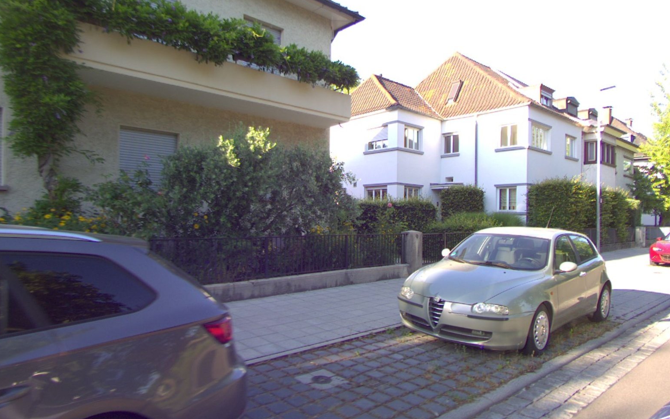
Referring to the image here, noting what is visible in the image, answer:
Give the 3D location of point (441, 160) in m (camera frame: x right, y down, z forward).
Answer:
(6.10, -2.71, 25.04)

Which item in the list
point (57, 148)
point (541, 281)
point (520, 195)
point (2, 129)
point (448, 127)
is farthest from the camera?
point (448, 127)

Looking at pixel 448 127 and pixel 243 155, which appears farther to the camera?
pixel 448 127

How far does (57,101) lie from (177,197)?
2.37 m

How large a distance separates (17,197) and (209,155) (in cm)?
355

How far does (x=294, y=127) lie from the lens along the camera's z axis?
11719 mm

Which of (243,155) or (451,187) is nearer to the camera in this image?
(243,155)

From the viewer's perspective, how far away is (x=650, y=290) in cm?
986

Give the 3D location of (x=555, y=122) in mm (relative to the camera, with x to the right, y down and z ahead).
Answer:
(11779, -4483, 23866)

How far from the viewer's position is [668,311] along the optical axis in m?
7.83

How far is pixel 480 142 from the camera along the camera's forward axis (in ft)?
77.0

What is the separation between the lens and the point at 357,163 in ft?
79.7

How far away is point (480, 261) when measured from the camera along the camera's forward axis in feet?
19.0

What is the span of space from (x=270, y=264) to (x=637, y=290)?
802cm

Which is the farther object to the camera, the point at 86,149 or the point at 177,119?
the point at 177,119

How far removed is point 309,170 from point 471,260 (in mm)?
4352

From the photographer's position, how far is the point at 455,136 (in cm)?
2777

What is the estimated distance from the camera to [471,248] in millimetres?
6284

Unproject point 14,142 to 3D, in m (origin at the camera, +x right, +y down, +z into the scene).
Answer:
(-5.27, -1.06, 6.74)

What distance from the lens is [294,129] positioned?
38.4ft

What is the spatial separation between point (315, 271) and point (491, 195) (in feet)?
55.6

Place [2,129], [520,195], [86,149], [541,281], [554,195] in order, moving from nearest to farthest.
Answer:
[541,281] → [2,129] → [86,149] → [554,195] → [520,195]

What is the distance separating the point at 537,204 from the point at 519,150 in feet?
14.2
